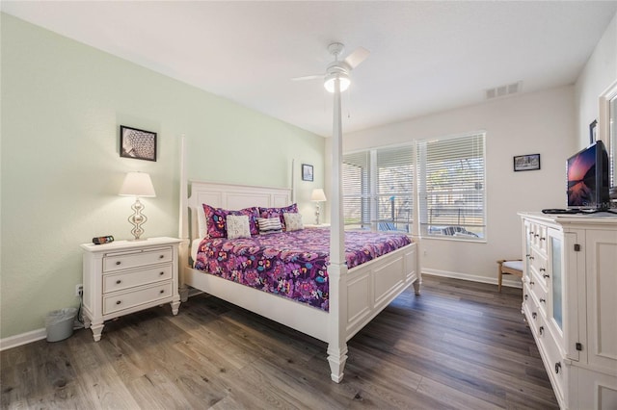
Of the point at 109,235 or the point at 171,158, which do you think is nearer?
the point at 109,235

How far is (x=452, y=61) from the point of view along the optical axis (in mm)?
2576

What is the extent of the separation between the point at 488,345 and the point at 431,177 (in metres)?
2.75

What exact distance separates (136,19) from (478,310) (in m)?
4.26

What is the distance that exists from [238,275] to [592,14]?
3622mm

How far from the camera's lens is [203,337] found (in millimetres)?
2189

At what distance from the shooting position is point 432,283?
366 cm

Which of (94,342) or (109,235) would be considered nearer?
(94,342)

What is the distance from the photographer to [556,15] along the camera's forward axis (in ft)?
6.42

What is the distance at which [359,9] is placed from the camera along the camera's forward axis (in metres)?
1.92

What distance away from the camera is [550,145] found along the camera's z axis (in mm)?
3209

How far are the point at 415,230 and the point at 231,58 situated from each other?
9.80ft

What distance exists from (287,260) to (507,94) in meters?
3.68

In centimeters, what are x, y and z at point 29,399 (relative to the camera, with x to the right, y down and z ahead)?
(-165, 116, 147)

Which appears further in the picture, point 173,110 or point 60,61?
point 173,110

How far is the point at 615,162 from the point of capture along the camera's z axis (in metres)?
1.98

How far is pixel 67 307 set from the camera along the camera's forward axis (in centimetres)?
231

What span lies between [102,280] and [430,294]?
355 cm

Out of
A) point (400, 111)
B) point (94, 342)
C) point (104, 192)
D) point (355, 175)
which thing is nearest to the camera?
point (94, 342)

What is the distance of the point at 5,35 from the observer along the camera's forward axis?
2021 millimetres

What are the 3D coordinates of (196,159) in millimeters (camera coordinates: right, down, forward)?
(-1474, -601, 3268)

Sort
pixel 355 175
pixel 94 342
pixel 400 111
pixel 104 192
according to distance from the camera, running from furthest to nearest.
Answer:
pixel 355 175 > pixel 400 111 > pixel 104 192 > pixel 94 342

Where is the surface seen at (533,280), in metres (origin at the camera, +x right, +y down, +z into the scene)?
(1.82, 0.61, 2.02)
